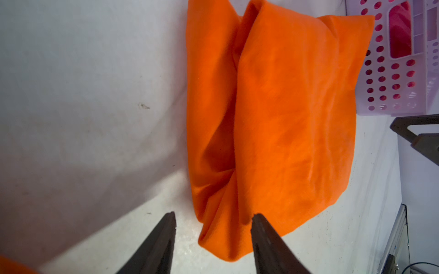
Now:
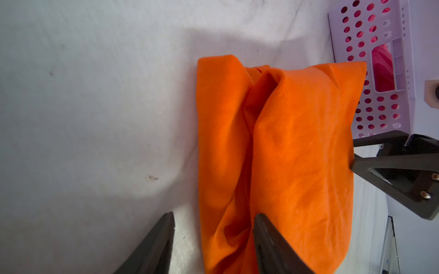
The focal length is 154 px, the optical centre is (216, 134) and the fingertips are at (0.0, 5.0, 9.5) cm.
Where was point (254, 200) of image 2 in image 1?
[235, 132]
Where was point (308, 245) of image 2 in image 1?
[288, 182]
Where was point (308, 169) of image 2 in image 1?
[291, 108]
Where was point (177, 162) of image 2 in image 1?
[168, 97]
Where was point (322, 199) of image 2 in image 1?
[305, 138]
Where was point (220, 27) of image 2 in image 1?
out of view
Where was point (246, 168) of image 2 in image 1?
[232, 105]
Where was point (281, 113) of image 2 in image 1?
[262, 44]
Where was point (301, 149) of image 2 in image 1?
[284, 85]
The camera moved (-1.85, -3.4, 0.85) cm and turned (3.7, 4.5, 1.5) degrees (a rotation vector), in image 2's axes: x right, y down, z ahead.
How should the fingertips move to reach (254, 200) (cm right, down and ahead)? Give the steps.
Same point in image 1: (235, 132)
Lens distortion: small
Corrected for the turn = (235, 132) rotated by (-3.7, -4.5, -1.5) degrees = (223, 142)
Parallax in y = 142 - 200 = -58 px
Pixels from centre = 142 - 134 = 8 px
Depth = (focal length × move down - pixels from centre × move ahead) / parallax = (154 × (-3.4) - 8 × 0.85) / (-58) = (-523.6 - 6.8) / (-58) = -530.4 / (-58) = 9.1 cm
Right of the camera ≈ 2.3 cm
Down from the camera ≈ 3.7 cm
From the fingertips = (right, down, depth) - fingertips = (2.3, 3.7, 9.1) - (0.0, 5.0, 9.5) = (2.3, -1.3, -0.4) cm
Is that point where the fingertips would close? maybe
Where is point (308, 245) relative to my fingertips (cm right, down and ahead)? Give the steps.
Same point in image 1: (288, 182)
Lens distortion: small
Corrected for the turn = (288, 182) rotated by (-3.7, -4.5, -1.5) degrees = (276, 190)
Parallax in y = 190 - 245 = -55 px
Pixels from centre = 190 - 134 = 56 px
Depth = (focal length × move down - pixels from centre × move ahead) / parallax = (154 × (-3.4) - 56 × 0.85) / (-55) = (-523.6 - 47.6) / (-55) = -571.2 / (-55) = 10.4 cm
Right of the camera ≈ 6.2 cm
Down from the camera ≈ 7.0 cm
From the fingertips = (right, down, depth) - fingertips = (6.2, 7.0, 10.4) - (0.0, 5.0, 9.5) = (6.2, 2.0, 0.9) cm
Is that point where the fingertips would close? no
